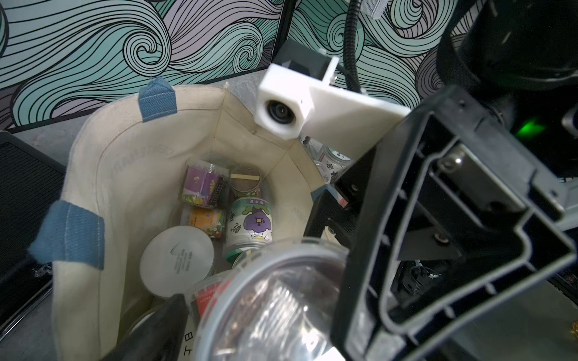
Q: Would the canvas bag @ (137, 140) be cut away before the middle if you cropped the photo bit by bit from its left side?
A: yes
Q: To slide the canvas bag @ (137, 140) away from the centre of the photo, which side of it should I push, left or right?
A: right
